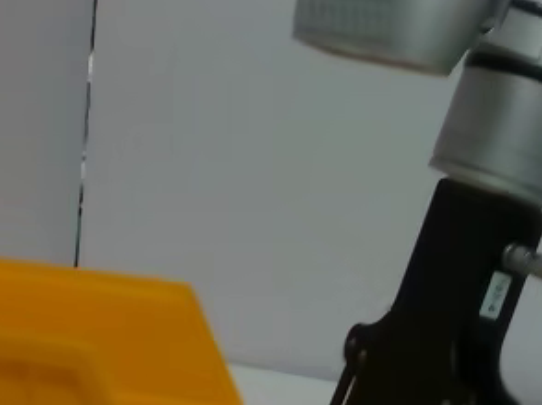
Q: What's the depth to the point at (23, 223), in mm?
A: around 827 millimetres
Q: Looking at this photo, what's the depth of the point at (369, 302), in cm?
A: around 85.2 centimetres
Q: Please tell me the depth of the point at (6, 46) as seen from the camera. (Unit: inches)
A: around 30.3 inches
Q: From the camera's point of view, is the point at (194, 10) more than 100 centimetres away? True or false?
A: false
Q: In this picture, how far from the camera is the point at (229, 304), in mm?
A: around 882 millimetres
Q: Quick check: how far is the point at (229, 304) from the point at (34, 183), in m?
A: around 0.179 metres
